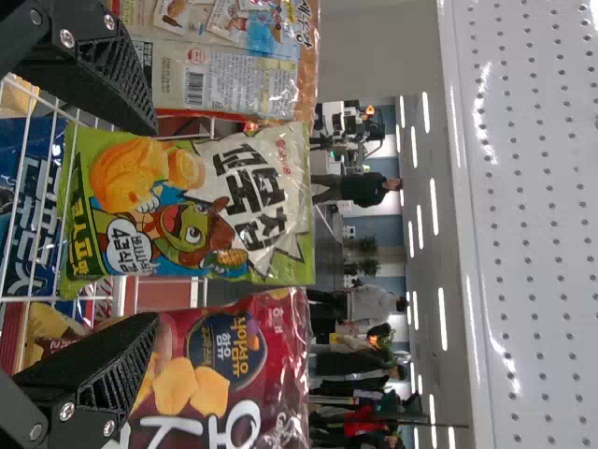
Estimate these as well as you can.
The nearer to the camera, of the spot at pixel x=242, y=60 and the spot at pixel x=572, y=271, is the spot at pixel x=572, y=271.
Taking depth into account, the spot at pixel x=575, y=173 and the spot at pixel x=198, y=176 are three hundred thirty-six millimetres apart.
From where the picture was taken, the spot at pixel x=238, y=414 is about three hundred three millimetres away.
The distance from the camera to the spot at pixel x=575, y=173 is three hundred twenty-six millimetres.
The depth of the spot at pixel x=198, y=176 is three hundred twenty-six millimetres.
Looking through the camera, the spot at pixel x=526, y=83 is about three hundred forty-eight millimetres away.
